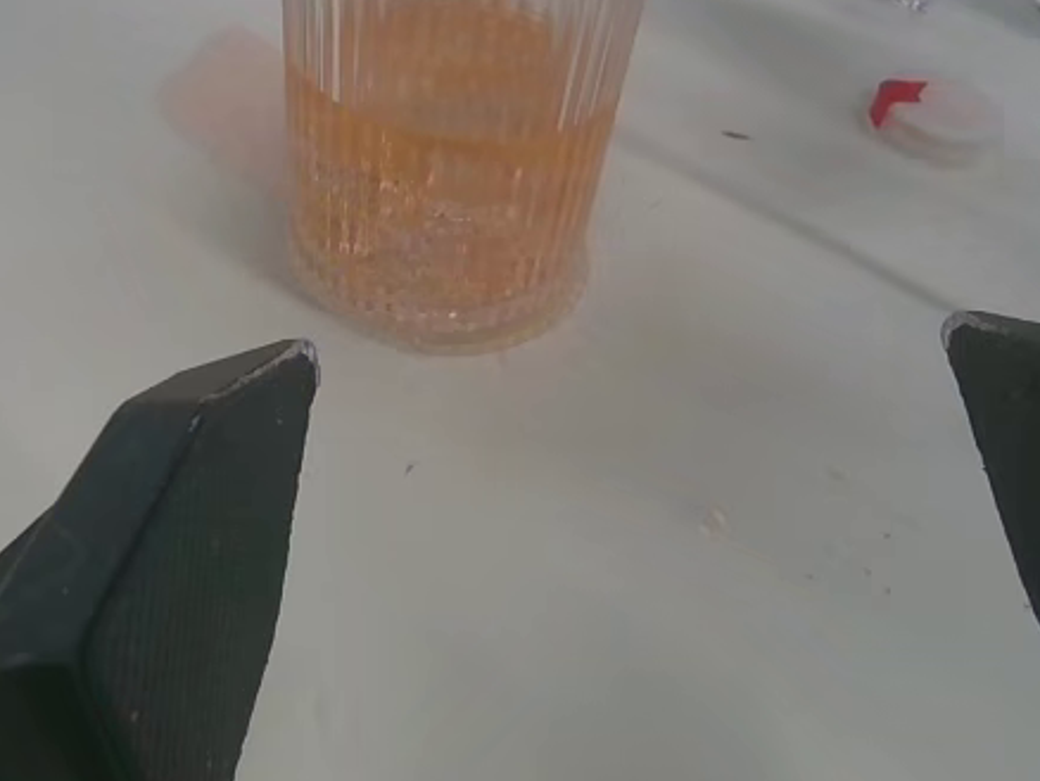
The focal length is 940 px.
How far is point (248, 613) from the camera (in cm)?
7.8
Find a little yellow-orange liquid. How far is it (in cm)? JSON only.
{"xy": [445, 141], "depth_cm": 17.0}
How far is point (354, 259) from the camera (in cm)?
19.2
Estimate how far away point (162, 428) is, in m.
0.07
